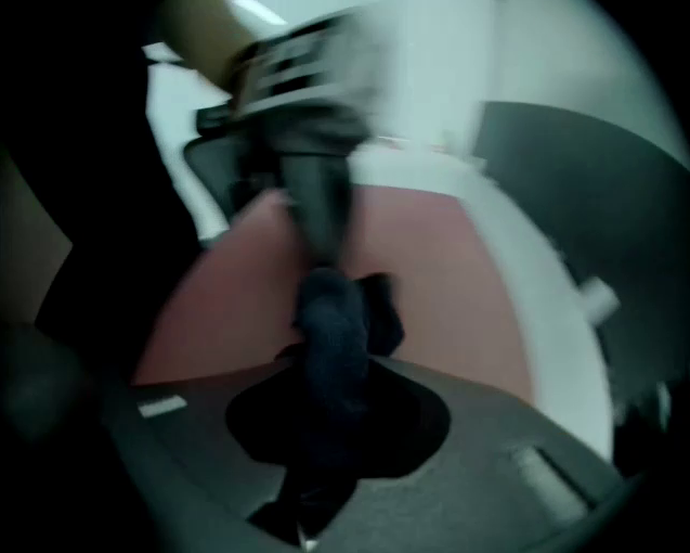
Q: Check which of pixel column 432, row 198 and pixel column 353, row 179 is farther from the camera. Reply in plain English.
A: I think pixel column 432, row 198.
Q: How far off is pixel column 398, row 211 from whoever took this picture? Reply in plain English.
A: Maybe 23.0 cm.
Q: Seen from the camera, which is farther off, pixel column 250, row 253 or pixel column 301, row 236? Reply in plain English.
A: Pixel column 250, row 253 is the more distant one.
